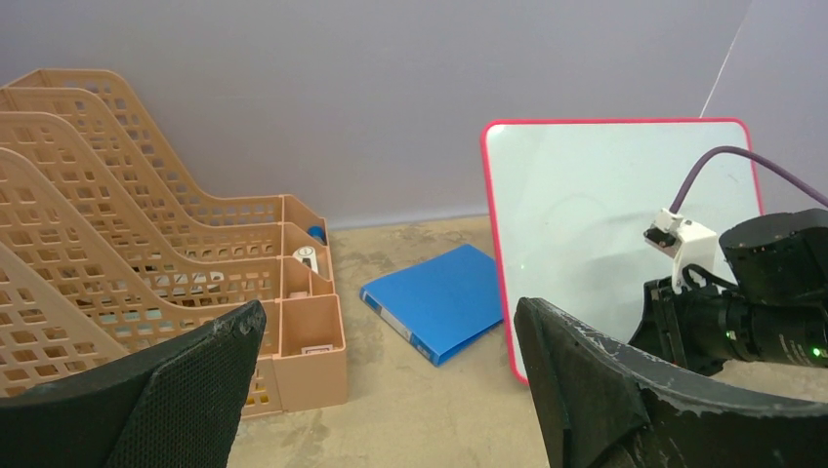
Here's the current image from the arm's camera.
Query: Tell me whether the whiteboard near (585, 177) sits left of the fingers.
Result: no
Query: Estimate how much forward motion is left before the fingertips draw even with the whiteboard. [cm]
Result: 30.6 cm.
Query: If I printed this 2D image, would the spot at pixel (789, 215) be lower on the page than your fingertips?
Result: No.
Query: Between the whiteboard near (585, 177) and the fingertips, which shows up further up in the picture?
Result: The whiteboard near (585, 177).
